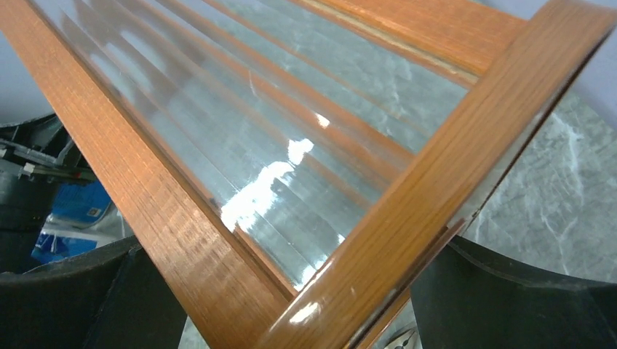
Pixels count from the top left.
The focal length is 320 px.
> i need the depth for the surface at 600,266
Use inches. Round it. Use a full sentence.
The camera is separated from the surface at 600,266 by 11 inches.
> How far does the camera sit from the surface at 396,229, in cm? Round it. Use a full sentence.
The surface at 396,229 is at a depth of 8 centimetres.
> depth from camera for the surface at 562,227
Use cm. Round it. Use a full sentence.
The camera is separated from the surface at 562,227 by 30 centimetres.
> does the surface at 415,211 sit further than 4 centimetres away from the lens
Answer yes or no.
Yes
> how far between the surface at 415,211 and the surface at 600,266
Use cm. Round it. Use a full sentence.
The real-world distance between the surface at 415,211 and the surface at 600,266 is approximately 32 centimetres.
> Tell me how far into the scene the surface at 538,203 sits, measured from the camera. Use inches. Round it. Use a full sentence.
The camera sees the surface at 538,203 at a depth of 12 inches.
